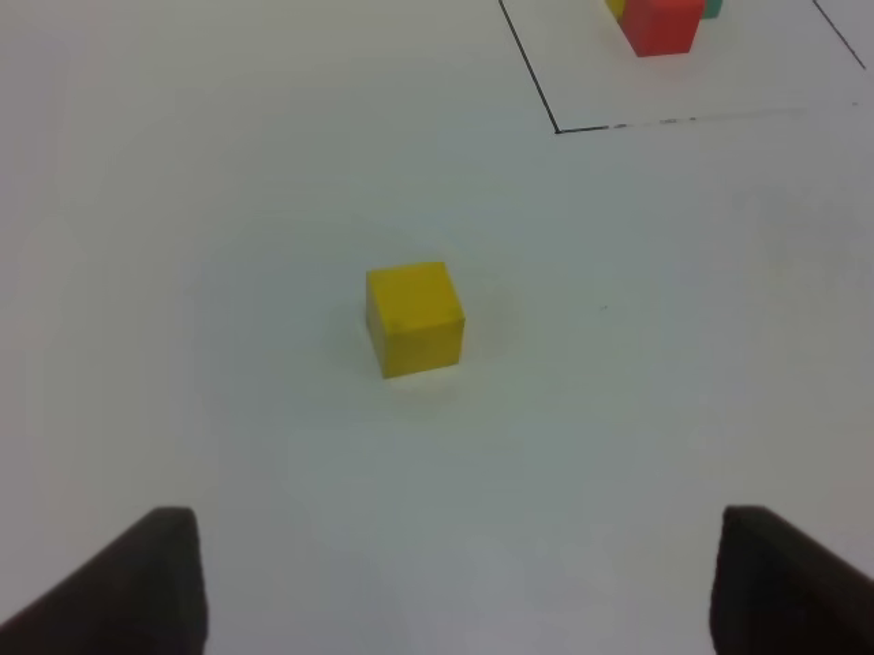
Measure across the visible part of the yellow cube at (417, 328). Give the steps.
Real span ≈ 5.2 cm
Edge pixels: (405, 266), (425, 368)
Span in the image = √((425 - 405)² + (368 - 266)²) = 104 px
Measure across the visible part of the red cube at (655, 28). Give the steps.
Real span ≈ 5.4 cm
Edge pixels: (622, 28), (697, 28)
Span in the image = 697 - 622 = 75 px
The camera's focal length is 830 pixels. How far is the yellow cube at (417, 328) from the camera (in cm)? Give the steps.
Distance from the camera = focal length · real span / span in the image = 830 · 5.2 / 104 = 41.5 cm
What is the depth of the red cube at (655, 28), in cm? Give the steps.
Distance from the camera = focal length · real span / span in the image = 830 · 5.4 / 75 = 59.8 cm
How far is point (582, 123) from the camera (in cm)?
55.1
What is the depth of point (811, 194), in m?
0.518
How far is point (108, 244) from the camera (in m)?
0.464
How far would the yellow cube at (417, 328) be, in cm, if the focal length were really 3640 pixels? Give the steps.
Distance from the camera = focal length · real span / span in the image = 3640 · 5.2 / 104 = 182.0 cm
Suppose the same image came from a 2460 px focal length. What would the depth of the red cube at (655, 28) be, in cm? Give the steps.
Distance from the camera = focal length · real span / span in the image = 2460 · 5.4 / 75 = 177.1 cm
